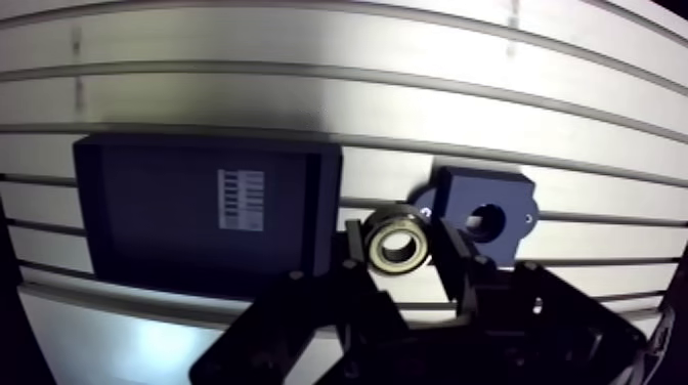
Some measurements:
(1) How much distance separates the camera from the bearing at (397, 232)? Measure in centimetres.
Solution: 17.2 cm
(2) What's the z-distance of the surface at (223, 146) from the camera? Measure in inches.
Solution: 10.6 in
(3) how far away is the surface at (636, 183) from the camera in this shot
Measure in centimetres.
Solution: 31.0 cm
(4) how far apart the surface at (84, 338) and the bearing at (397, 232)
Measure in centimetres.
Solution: 37.6 cm
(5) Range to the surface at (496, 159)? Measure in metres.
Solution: 0.303 m
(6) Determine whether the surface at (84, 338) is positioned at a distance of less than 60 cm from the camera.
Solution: Yes
